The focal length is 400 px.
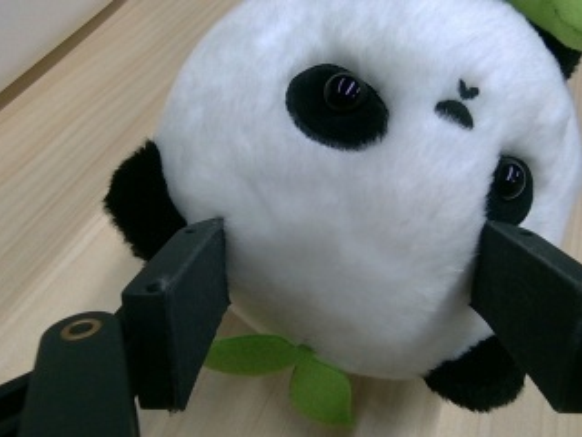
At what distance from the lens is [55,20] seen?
225 millimetres

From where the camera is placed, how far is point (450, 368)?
0.366 ft

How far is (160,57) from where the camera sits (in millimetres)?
247

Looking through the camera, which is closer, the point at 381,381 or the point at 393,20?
the point at 393,20

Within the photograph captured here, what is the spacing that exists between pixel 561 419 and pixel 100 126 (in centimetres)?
25.2

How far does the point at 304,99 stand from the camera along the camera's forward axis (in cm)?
9.6

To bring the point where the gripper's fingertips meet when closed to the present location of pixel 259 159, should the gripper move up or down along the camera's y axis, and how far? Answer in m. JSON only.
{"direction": "up", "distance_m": 0.022}

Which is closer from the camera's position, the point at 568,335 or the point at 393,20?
the point at 568,335

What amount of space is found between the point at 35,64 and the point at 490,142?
242mm

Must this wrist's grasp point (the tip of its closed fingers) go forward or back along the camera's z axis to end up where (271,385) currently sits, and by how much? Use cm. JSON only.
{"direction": "forward", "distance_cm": 3.9}

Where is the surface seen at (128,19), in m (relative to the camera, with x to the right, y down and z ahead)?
(-0.106, -0.131, 0.265)

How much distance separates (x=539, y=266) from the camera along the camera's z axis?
0.223ft

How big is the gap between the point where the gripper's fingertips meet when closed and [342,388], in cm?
4.4

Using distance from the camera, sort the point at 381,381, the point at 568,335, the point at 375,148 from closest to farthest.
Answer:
the point at 568,335, the point at 375,148, the point at 381,381

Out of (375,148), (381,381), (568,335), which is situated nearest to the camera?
(568,335)

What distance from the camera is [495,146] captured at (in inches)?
3.60

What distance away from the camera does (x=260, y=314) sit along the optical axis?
9.8 centimetres

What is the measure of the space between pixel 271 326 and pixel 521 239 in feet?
0.201

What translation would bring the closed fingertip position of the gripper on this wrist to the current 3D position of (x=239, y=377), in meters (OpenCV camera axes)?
(-0.037, 0.053, 0.040)

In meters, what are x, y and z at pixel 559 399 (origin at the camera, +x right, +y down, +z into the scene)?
(0.046, 0.031, 0.065)

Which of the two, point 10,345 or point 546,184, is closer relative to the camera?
point 546,184

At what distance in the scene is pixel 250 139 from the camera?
0.320 feet

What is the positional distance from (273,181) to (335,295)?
1.27 inches

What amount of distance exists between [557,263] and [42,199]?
8.04 inches

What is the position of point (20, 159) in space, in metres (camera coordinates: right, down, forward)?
(-0.132, -0.029, 0.201)

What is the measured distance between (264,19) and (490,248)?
8.0 centimetres

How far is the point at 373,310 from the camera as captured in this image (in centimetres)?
9.7
